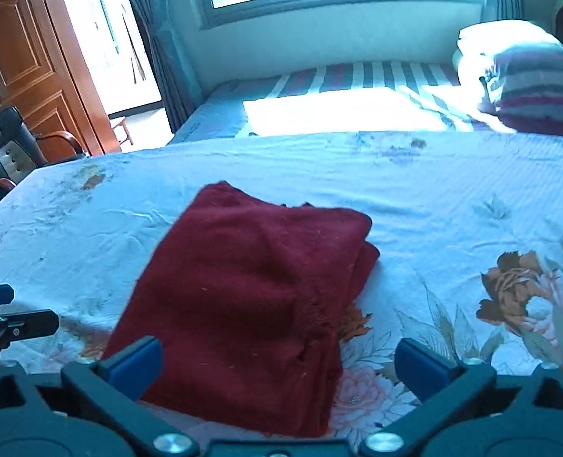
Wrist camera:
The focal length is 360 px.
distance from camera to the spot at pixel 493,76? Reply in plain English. Looking through the camera, the spot at pixel 493,76 is about 1093 millimetres away.
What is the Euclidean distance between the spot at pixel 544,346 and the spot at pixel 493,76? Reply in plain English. From the spot at pixel 544,346 to the spot at pixel 493,76 it is 1222 millimetres.
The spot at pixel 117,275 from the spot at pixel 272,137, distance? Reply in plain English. Measured point to point, the spot at pixel 117,275 and the spot at pixel 272,137 are 389 millimetres apart.
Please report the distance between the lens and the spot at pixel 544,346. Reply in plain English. Seen from the camera, the spot at pixel 544,346 lies at a depth of 249 millimetres.
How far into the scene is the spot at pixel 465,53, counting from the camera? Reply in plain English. Measured from the camera, the spot at pixel 465,53 is 1345 millimetres away.
